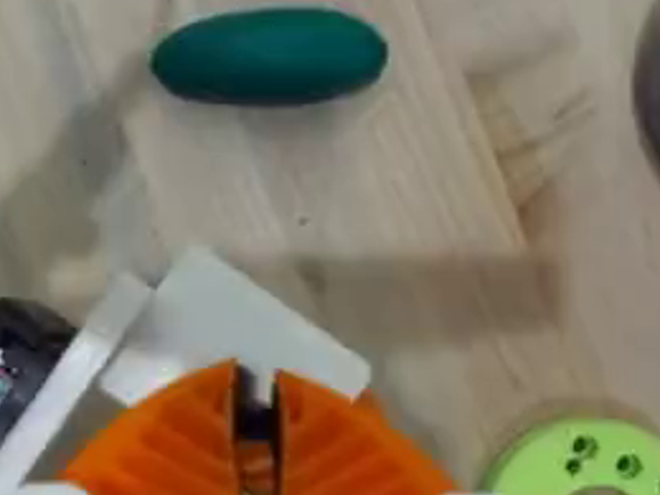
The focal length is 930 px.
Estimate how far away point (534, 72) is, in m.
0.370
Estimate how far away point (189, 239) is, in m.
0.381
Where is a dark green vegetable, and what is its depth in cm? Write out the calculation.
Location: (283, 57)
Opposite edges: (153, 57), (387, 57)
Apparent size = 387 - 153 = 234 px
Actual size ≈ 8.9 cm
Distance from the camera = focal length · actual size / apparent size = 930 · 8.9 / 234 = 35.4 cm
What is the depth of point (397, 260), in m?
0.379
